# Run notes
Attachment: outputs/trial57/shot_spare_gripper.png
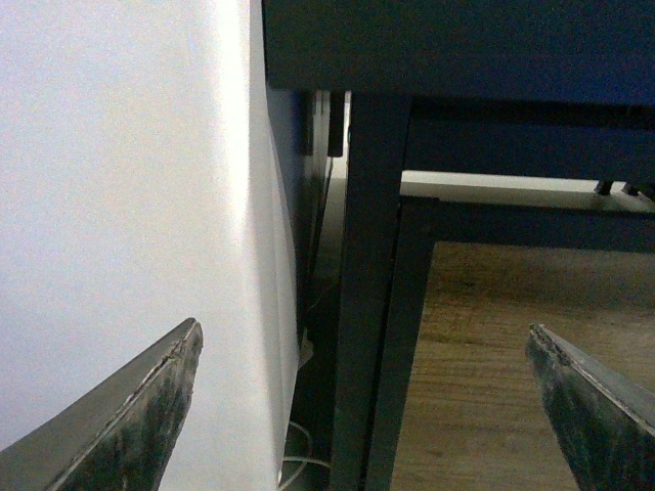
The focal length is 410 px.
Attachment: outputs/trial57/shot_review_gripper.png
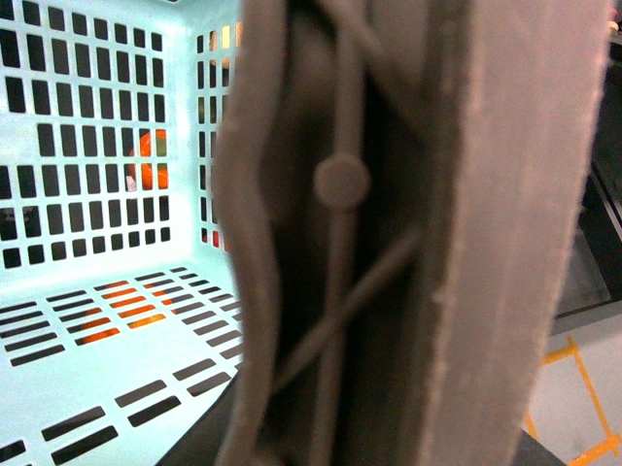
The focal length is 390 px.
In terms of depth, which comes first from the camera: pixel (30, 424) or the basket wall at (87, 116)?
Pixel (30, 424), I think.

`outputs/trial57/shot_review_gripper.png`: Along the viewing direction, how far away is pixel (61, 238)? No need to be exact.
About 273 mm.

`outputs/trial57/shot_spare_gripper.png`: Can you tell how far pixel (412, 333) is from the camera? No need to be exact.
It's about 375 mm away.

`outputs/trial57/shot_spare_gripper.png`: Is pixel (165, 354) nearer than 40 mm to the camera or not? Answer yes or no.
no

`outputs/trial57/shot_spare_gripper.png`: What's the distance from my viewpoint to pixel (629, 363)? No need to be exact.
It's roughly 387 mm from the lens.

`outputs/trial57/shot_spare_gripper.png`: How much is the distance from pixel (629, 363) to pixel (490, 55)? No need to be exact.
Roughly 350 mm in a straight line.

